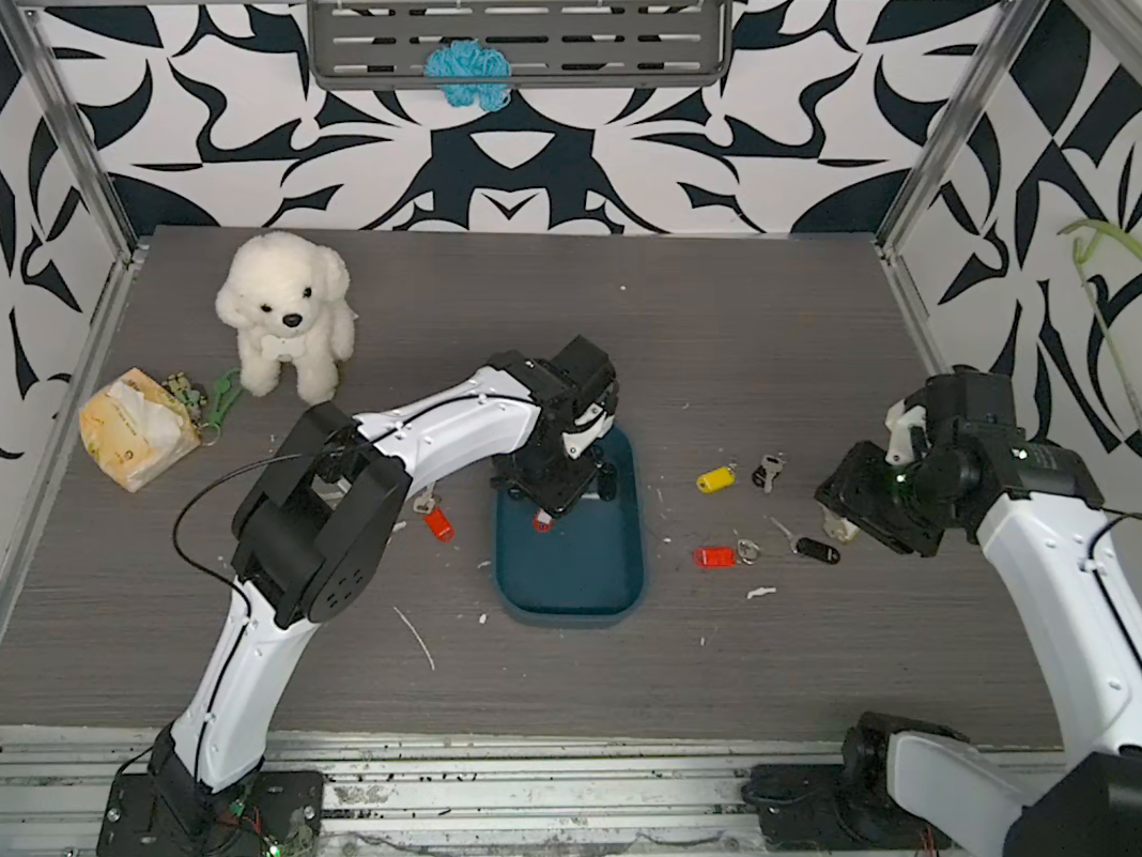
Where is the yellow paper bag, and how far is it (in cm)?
(136, 427), 95.9 cm
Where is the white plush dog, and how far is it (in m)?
(284, 297), 0.921 m
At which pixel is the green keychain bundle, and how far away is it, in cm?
(205, 407), 103.3 cm
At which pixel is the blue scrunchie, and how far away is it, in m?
(468, 73), 0.923 m
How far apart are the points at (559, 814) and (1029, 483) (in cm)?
50.9
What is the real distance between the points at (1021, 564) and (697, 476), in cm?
45.9
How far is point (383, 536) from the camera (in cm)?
55.2
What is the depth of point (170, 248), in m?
1.228
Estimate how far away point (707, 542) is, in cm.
93.3
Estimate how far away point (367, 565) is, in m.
0.560
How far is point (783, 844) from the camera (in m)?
0.735
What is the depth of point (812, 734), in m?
0.807
